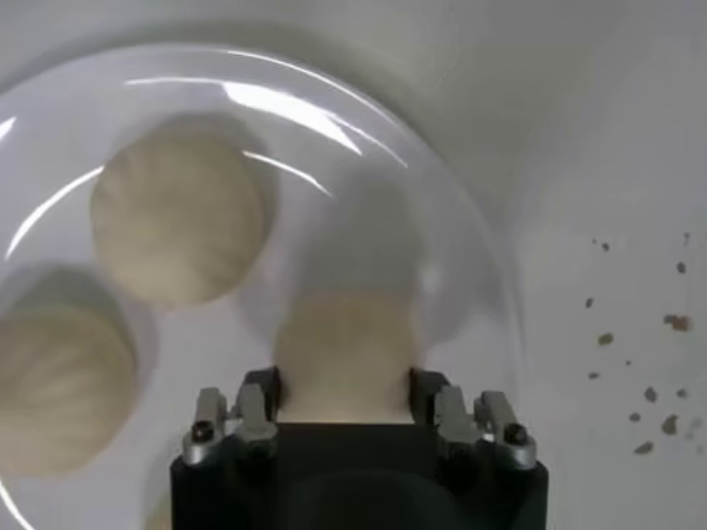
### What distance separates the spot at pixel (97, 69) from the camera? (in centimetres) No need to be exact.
21 cm

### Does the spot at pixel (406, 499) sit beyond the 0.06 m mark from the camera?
yes

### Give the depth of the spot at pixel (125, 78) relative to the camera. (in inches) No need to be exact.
8 in

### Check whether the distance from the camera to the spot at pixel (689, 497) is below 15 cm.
no

